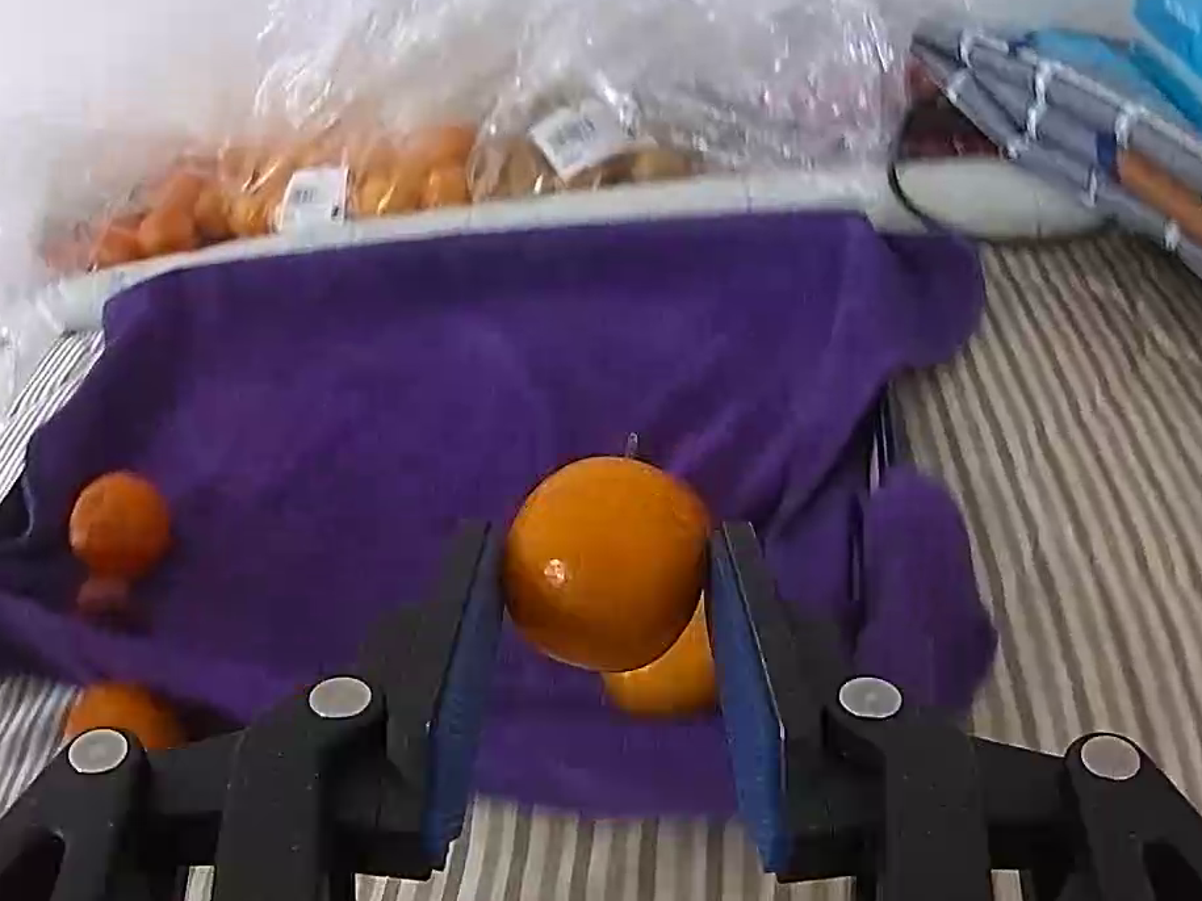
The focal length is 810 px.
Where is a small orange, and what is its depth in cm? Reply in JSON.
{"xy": [606, 562], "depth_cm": 10.7}
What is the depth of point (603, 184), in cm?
37.3
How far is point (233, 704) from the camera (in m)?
0.182
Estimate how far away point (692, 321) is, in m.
0.301
